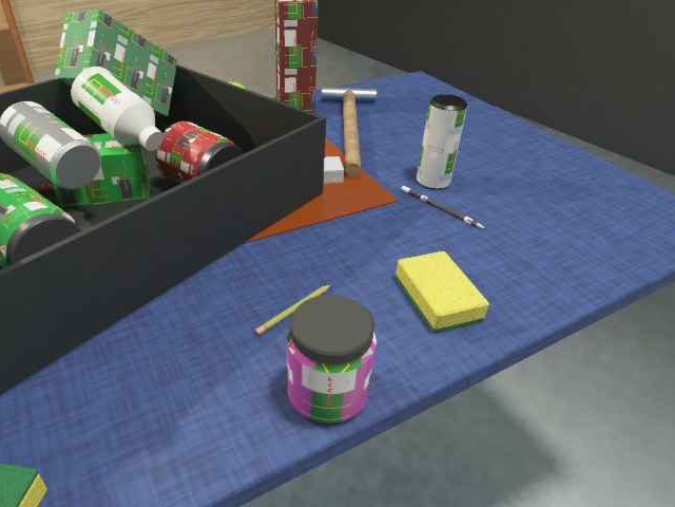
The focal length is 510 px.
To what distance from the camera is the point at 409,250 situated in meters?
0.677

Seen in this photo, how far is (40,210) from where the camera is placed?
1.786 feet

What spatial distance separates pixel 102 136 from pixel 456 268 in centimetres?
51.8

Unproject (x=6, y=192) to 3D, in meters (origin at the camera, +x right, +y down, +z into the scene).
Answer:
(-0.375, -0.069, 0.563)

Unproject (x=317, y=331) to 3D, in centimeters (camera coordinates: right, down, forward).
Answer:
(-1.6, 6.4, 42.5)

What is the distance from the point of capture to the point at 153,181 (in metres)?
0.770

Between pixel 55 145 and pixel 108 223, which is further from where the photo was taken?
pixel 55 145

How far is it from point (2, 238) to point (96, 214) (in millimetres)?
174

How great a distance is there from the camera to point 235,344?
532 mm

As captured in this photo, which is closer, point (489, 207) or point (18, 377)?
point (18, 377)

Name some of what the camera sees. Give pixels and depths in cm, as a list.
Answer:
- pen (288, 312): 56.5 cm
- jar (12, 220): 52.8 cm
- sponge (441, 292): 57.2 cm

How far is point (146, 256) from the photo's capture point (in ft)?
1.764

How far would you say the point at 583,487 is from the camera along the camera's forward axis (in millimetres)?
1301

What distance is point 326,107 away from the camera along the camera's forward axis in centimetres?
104.2

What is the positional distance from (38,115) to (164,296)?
10.83 inches

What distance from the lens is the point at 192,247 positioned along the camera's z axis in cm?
59.1

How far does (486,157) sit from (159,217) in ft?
1.935

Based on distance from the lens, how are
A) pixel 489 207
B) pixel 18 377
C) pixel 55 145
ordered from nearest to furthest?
pixel 18 377 → pixel 55 145 → pixel 489 207
